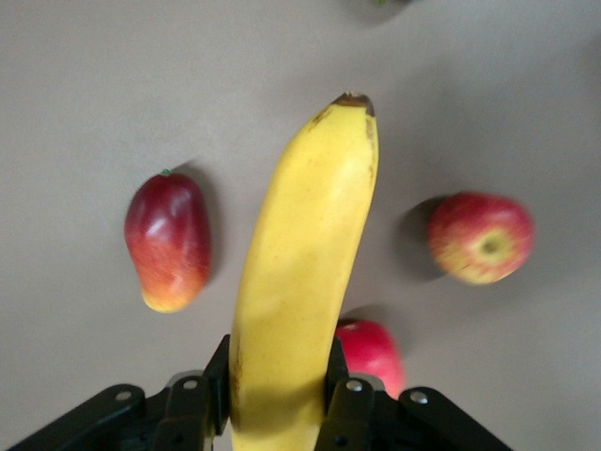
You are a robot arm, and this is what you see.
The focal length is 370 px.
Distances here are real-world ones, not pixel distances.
the spot at pixel (86, 83) to the spot at pixel (562, 118) dist: 40 cm
distance from camera to the spot at pixel (84, 158): 31 cm
closest to lens, the spot at pixel (329, 238) or the spot at pixel (502, 159): The spot at pixel (329, 238)
